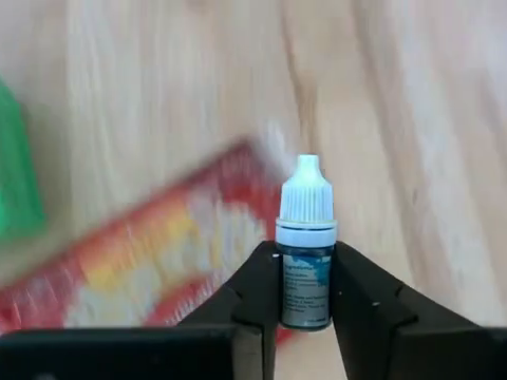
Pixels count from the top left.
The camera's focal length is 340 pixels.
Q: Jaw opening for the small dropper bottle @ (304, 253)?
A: 16mm.
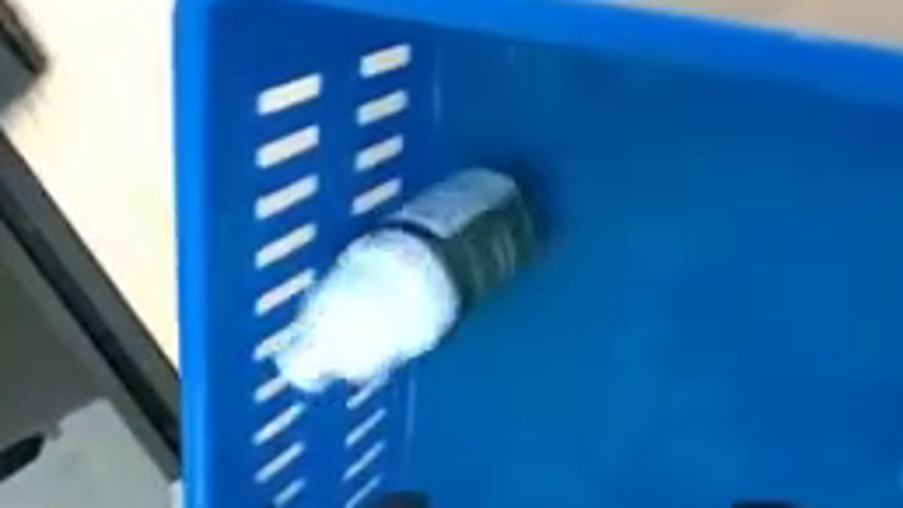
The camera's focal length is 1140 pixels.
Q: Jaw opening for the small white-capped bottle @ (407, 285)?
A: 19mm.
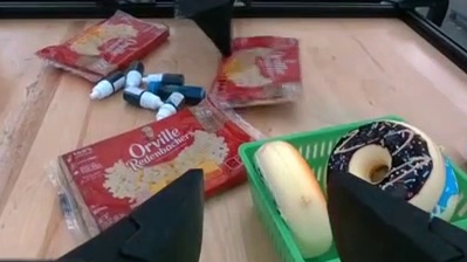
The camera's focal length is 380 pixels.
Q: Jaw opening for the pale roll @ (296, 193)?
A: 29mm.
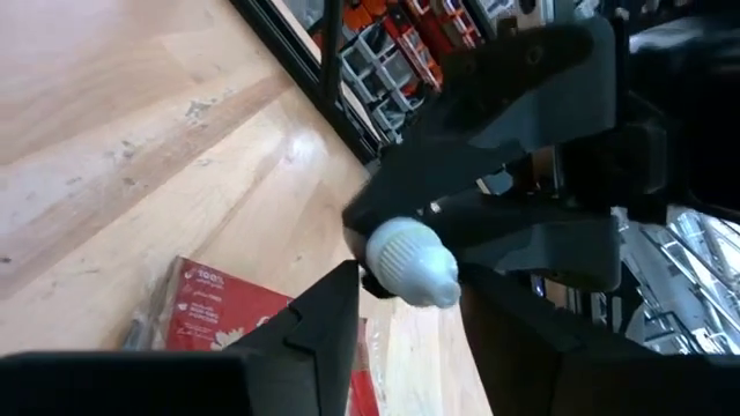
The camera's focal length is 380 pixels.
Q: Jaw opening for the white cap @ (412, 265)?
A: 17mm.
